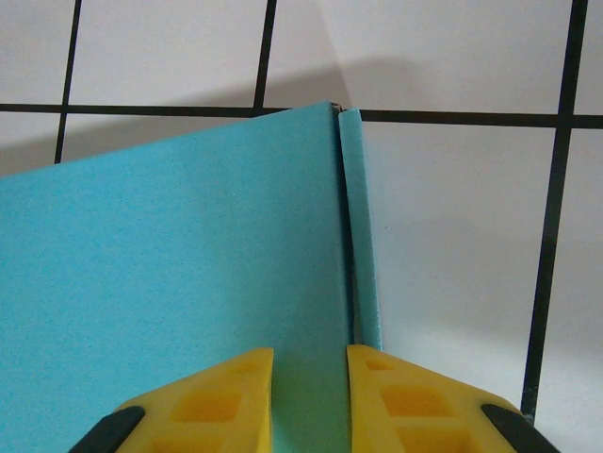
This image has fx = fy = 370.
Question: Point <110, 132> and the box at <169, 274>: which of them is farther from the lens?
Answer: point <110, 132>

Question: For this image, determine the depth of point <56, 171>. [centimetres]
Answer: 13.2

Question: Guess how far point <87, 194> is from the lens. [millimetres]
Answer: 126

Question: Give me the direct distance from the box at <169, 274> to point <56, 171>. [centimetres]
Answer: 6.2

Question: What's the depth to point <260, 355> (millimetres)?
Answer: 85

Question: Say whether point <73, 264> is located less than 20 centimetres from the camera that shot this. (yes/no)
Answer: yes

